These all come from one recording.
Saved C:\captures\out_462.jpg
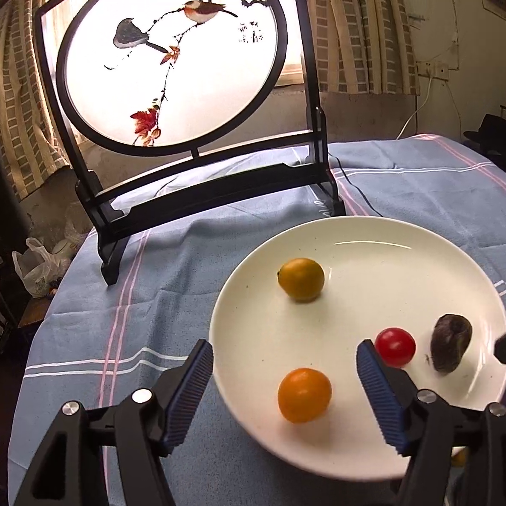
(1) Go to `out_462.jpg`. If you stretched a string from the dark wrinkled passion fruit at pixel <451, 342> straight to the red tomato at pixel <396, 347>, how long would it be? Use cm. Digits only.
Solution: 4
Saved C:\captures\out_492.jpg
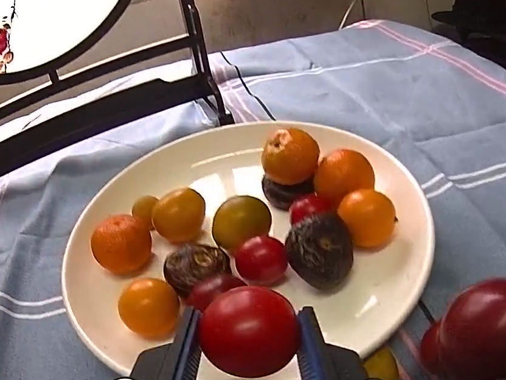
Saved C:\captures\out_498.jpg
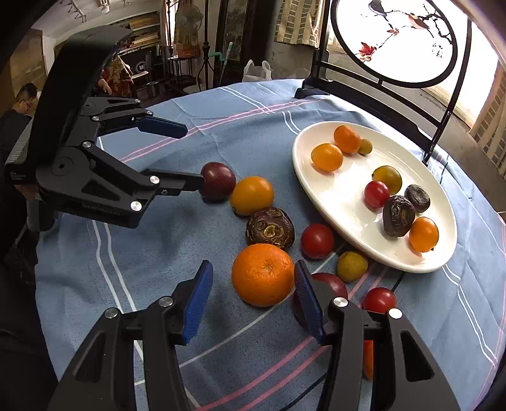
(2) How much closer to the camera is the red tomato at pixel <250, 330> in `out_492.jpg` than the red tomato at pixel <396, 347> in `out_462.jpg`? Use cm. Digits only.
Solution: 7
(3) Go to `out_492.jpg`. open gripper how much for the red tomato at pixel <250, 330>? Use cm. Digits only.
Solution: 3
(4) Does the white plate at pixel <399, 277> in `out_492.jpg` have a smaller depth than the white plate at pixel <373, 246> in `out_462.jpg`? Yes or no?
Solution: Yes.
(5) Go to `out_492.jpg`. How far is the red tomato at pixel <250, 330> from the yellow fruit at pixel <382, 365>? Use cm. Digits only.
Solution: 10
